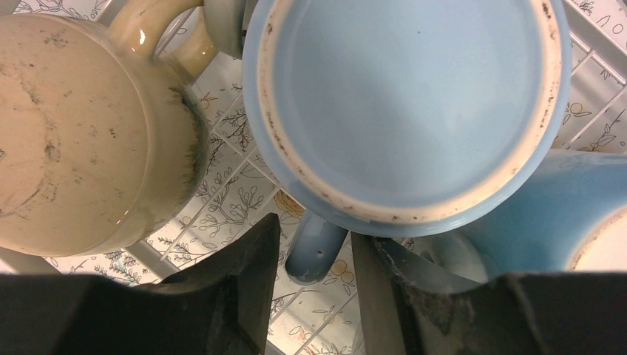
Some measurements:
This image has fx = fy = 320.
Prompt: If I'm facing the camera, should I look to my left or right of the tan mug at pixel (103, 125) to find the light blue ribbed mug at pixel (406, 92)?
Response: Left

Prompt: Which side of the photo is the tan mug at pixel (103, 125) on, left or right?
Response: Left

